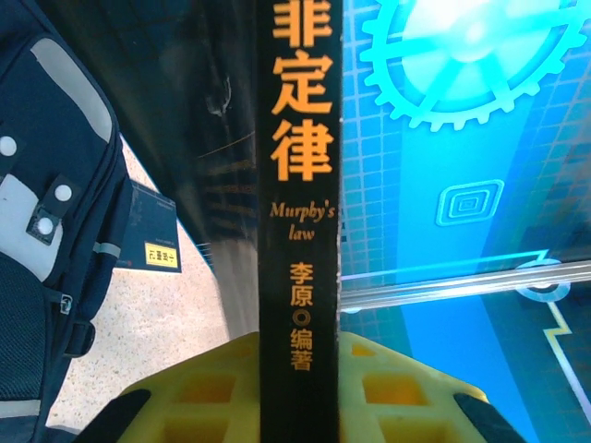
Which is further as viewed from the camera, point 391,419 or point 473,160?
point 473,160

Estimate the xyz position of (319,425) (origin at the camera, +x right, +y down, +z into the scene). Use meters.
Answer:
(0.004, 0.034, 0.059)

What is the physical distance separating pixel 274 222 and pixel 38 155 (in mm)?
315

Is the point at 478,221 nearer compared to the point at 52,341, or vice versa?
the point at 52,341

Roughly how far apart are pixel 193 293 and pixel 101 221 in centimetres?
33.1

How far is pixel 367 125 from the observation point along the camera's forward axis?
553mm

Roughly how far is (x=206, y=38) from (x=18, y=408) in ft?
1.346

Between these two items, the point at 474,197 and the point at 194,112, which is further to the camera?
the point at 474,197

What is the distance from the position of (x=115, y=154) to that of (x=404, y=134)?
41.5 cm

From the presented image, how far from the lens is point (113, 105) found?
0.501 m

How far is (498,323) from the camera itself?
826mm

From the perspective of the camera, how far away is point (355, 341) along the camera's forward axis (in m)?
0.083

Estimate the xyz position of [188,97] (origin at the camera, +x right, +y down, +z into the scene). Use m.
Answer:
(-0.148, -0.172, 0.499)

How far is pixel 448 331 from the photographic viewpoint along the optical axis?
0.837m

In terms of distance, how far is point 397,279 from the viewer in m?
0.888

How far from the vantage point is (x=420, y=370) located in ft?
0.228

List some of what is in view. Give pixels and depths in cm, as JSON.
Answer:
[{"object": "backpack", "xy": [45, 231], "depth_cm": 29.5}, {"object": "navy book", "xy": [151, 240], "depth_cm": 52.9}]

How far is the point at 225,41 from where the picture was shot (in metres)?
0.442
